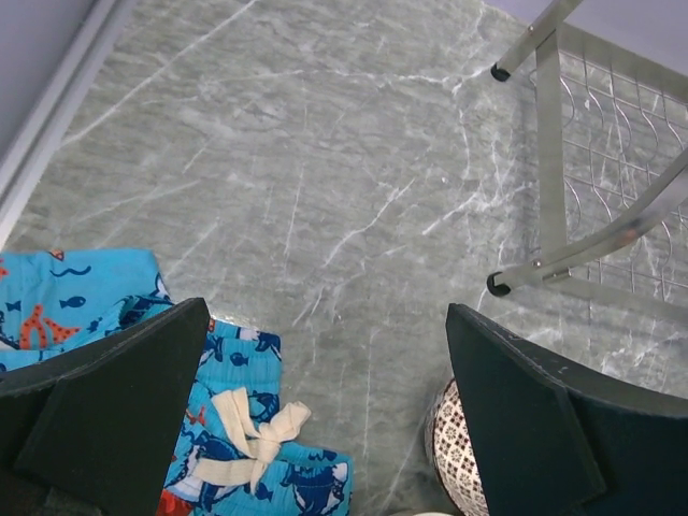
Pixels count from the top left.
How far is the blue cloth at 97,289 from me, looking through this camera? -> 0.292 m.
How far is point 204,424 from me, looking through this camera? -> 0.279 m.
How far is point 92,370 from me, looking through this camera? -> 0.083 m.
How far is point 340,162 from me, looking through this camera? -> 0.391 m.
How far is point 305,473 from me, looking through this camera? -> 0.277 m.
